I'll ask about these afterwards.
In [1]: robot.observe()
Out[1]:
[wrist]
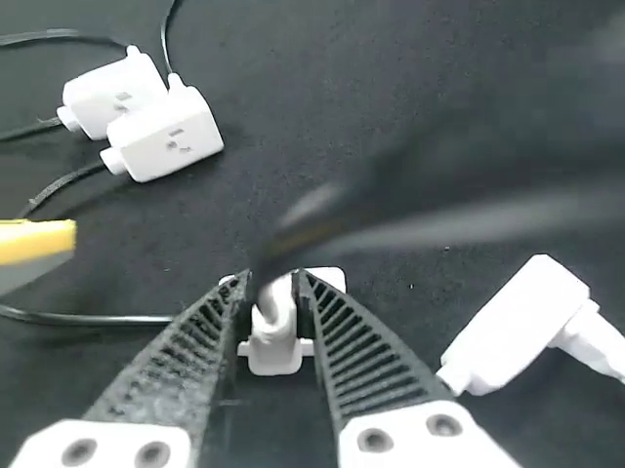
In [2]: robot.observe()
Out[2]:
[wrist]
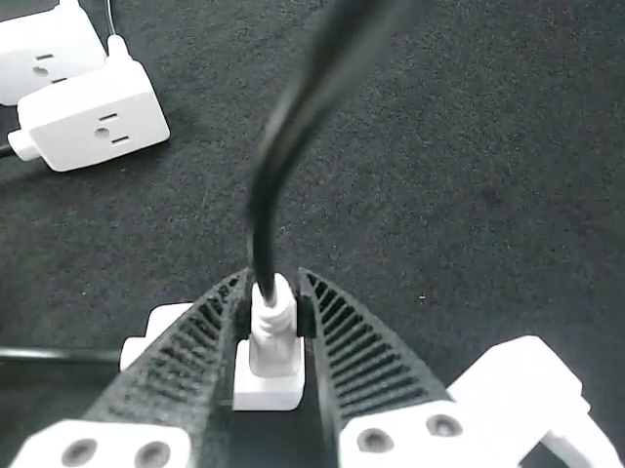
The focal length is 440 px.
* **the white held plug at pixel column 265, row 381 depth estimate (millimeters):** 130
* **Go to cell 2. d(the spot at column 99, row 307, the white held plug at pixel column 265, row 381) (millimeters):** 71
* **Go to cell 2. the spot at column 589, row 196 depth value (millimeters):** 187
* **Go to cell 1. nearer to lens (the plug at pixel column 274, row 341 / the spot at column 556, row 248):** plug at pixel column 274, row 341
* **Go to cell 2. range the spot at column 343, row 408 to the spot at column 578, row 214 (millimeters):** 149
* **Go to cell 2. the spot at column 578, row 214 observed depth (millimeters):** 183
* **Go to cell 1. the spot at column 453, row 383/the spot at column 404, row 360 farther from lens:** spot at column 453, row 383
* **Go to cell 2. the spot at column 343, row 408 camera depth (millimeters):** 84
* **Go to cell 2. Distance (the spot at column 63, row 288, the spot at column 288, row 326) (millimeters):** 94
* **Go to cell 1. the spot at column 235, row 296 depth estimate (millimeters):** 119
